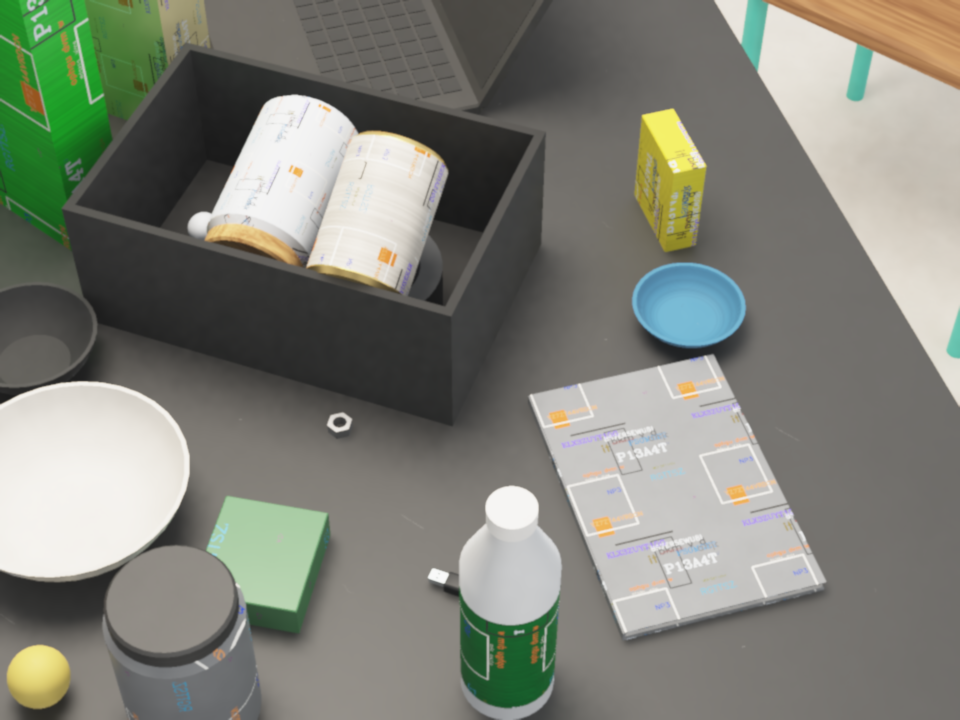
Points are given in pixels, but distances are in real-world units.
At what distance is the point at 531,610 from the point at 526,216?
39.3 centimetres

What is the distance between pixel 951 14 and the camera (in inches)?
86.24

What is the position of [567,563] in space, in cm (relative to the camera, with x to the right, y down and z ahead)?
(6.0, 14.0, 122.1)

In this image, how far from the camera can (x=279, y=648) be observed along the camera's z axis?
1176mm

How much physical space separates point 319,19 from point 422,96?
0.465 feet

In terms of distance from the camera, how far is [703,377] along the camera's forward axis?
4.326 feet

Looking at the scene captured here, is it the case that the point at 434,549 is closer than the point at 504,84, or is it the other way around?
the point at 434,549

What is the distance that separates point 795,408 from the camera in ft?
4.304

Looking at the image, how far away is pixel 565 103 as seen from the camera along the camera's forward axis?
1.534 m

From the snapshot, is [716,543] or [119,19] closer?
[716,543]

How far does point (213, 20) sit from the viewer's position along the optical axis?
5.209 ft

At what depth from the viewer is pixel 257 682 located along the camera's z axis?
1121mm

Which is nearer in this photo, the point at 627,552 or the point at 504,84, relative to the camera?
the point at 627,552

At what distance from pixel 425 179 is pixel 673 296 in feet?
0.795

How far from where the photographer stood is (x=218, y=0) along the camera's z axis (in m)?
1.606

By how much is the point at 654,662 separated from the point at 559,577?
15.0 cm

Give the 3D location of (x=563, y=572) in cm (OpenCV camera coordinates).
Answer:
(5.7, 14.6, 121.6)
